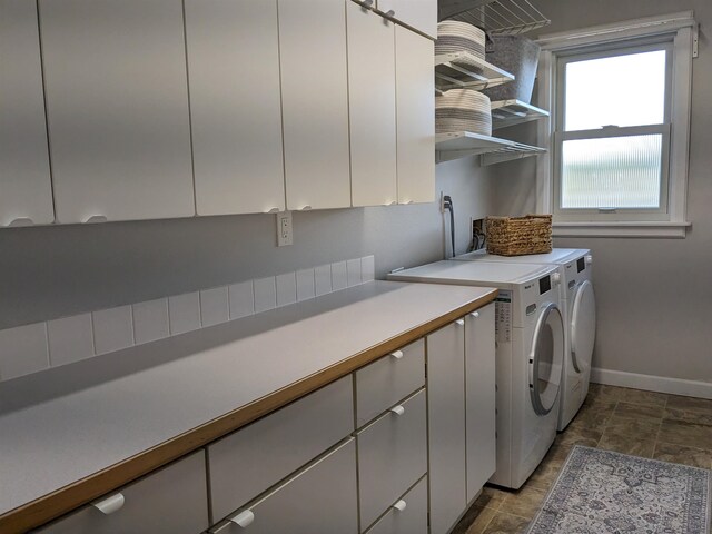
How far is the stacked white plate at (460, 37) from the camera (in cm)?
237.5
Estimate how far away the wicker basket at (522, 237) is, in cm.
316.2
